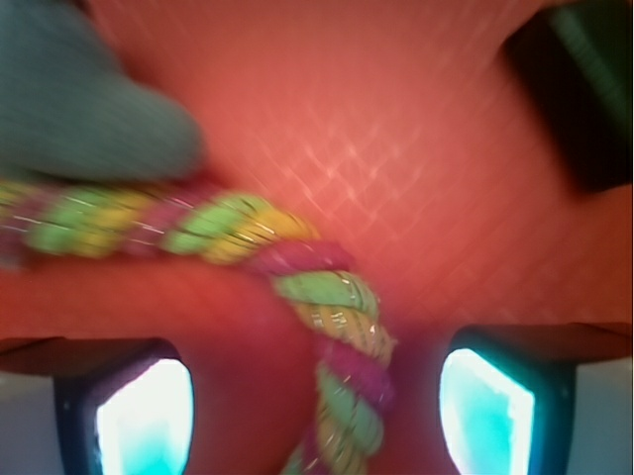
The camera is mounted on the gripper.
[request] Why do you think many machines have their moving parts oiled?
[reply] Oil reduces friction between moving parts, so they run smoothly and wear out more slowly.
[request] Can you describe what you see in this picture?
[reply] A twisted rope in green, yellow and pinkish purple curves across a red surface, with a blurry grey object at the upper left, a dark object at the upper right, and two gripper fingers with glowing pale cyan pads at the bottom.
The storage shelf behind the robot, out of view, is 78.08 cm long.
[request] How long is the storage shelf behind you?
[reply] 78.08 cm
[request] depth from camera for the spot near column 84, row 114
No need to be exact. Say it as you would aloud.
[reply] six centimetres
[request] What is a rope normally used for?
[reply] A rope is normally used for tying, pulling or securing things.
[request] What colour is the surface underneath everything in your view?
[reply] Red
